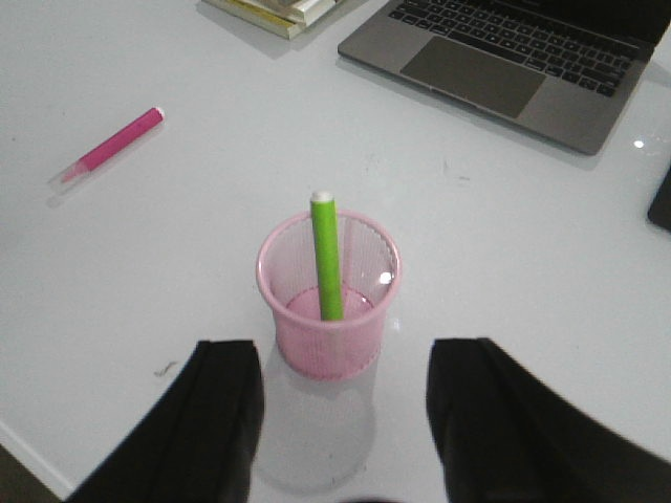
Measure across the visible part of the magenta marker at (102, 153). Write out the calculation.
True size ≈ 12.7 cm
Edges: (54, 189), (161, 111)
Size in the image = sqrt((161 - 54)^2 + (189 - 111)^2) = 132 px
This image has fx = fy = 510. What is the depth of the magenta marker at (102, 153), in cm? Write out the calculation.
Depth = focal length * true size / size in the image = 510 * 12.7 / 132 = 49.1 cm
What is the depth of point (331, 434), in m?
0.35
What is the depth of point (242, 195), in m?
0.48
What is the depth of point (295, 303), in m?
0.41
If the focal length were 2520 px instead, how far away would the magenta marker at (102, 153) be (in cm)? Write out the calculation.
Depth = focal length * true size / size in the image = 2520 * 12.7 / 132 = 242.5 cm
